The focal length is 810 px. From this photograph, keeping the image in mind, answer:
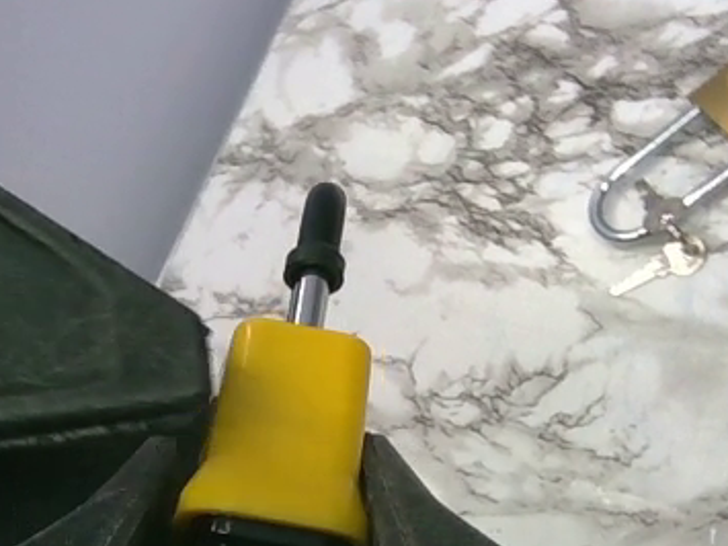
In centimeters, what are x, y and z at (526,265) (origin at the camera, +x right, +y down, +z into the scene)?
(8.4, -0.3, 43.3)

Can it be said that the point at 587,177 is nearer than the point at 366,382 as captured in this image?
No

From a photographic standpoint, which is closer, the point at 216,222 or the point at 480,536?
the point at 480,536

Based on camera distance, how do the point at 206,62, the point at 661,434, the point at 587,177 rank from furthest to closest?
the point at 206,62 → the point at 587,177 → the point at 661,434

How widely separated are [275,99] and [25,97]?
7.96 inches

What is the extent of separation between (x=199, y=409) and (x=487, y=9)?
504 millimetres

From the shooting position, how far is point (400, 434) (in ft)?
1.423

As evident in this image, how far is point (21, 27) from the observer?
637mm

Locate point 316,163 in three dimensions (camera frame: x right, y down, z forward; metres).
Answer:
(-0.036, -0.079, 0.601)

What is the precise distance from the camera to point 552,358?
0.396 m

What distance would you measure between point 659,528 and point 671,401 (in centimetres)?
5.5

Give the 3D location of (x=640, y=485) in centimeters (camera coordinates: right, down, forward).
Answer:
(11.6, 8.9, 33.9)

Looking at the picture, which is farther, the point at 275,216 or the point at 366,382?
the point at 275,216

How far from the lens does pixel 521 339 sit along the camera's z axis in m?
0.413

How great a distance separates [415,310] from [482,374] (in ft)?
0.220

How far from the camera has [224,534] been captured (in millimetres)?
102

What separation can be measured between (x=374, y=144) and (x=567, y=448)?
273mm

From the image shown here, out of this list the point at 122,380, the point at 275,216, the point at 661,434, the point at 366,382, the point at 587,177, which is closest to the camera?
the point at 122,380

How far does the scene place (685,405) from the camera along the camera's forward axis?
13.53 inches

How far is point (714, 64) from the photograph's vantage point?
416 millimetres

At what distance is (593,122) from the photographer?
0.449 meters

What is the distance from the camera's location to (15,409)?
0.090 metres

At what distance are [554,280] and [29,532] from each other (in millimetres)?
304
